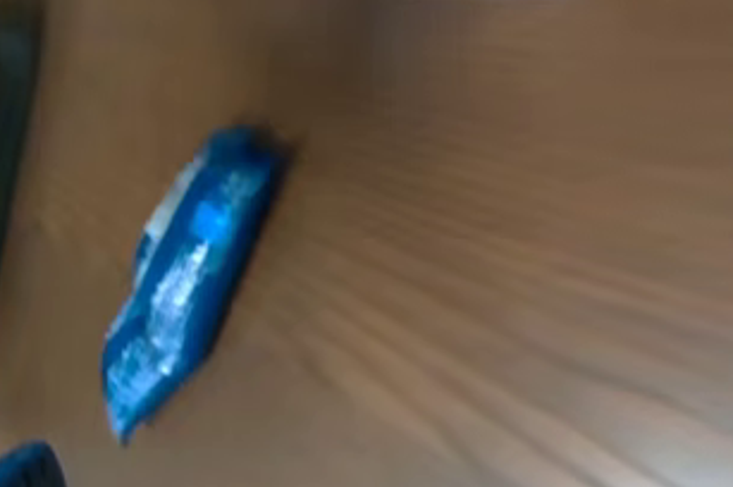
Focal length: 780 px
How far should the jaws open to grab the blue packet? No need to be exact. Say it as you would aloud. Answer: five centimetres
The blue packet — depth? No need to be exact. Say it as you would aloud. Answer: thirty-seven centimetres
